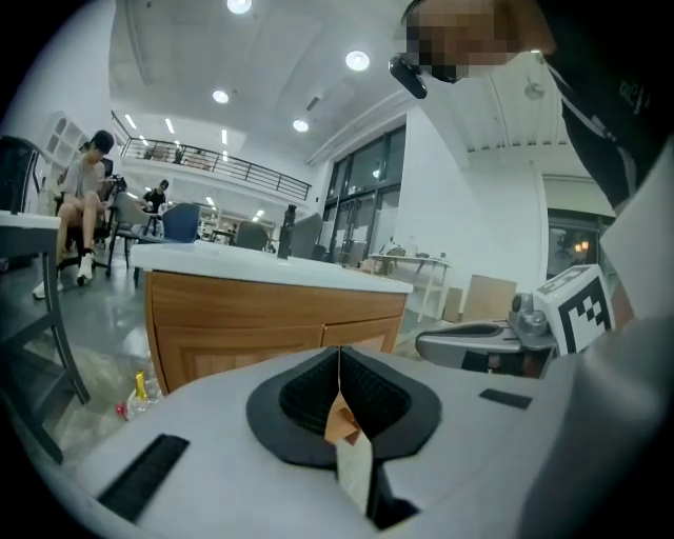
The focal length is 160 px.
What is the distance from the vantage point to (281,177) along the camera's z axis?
18.445 feet

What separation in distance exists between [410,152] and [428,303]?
319.1cm

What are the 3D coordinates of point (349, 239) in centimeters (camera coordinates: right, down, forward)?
(35.1, -84.0, 459.1)

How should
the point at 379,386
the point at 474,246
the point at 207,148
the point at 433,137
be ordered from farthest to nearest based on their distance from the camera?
the point at 207,148 → the point at 433,137 → the point at 474,246 → the point at 379,386

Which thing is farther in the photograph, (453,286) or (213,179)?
(213,179)

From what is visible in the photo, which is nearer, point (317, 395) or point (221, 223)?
point (317, 395)

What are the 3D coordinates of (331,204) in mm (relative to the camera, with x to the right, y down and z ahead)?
(-216, -2330, 5591)

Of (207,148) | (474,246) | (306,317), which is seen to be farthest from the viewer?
(207,148)

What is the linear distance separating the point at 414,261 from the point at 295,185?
19.218 ft

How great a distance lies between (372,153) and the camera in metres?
4.22

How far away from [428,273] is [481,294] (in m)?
0.82

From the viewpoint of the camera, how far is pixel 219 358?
0.665 ft

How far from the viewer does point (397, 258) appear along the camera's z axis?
2155 millimetres

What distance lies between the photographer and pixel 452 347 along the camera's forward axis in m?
0.11

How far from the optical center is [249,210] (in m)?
5.37

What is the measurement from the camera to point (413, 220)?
2.74m

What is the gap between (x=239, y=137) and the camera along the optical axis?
4226 mm

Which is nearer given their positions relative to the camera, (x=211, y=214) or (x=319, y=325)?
(x=319, y=325)

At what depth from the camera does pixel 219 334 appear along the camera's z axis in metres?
0.20

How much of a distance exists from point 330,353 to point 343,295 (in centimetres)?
23.4

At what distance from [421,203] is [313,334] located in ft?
10.27

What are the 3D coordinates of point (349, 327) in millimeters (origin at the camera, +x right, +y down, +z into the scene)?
(27, 137, 349)

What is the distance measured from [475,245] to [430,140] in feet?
7.88
